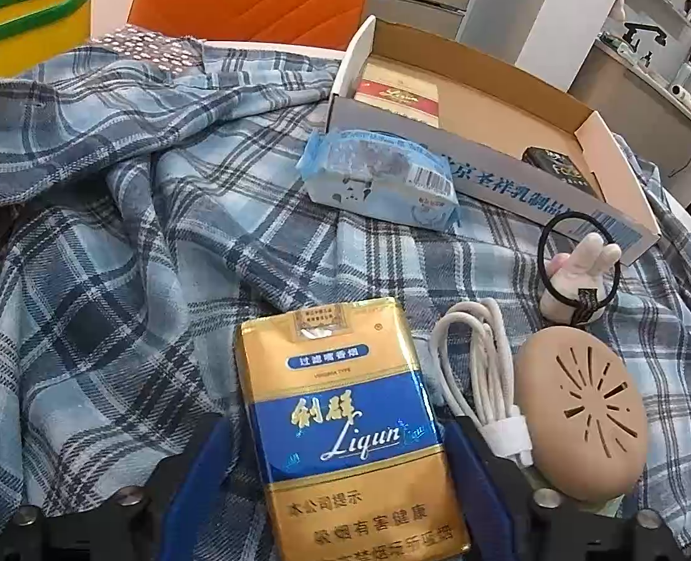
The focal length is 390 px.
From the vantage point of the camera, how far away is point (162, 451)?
0.101 meters

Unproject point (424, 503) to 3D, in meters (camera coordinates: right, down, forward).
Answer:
(0.023, 0.061, 0.092)

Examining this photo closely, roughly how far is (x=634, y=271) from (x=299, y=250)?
0.830 feet

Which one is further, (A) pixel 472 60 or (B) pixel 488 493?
(A) pixel 472 60

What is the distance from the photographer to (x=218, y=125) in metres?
0.220

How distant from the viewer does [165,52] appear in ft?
0.819

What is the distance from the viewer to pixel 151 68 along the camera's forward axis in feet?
0.731

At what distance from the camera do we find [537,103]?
1.042 ft

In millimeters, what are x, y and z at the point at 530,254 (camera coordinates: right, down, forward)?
(99, -16, 190)

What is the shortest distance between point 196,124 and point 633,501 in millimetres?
303

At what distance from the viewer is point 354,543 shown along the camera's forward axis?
8.5 centimetres

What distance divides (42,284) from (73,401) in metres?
0.053

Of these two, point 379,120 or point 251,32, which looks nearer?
point 379,120

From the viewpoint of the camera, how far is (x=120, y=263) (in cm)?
14.0

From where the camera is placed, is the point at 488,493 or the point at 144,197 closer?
the point at 488,493

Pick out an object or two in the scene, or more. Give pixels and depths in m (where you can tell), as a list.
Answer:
- gold-and-blue cigarette pack (346, 453): 0.097 m
- plaid shirt (74, 254): 0.128 m
- coiled white cable (487, 372)
- blue tissue packet (377, 179): 0.175 m

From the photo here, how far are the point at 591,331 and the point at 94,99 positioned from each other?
0.301m

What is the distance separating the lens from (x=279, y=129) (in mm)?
228
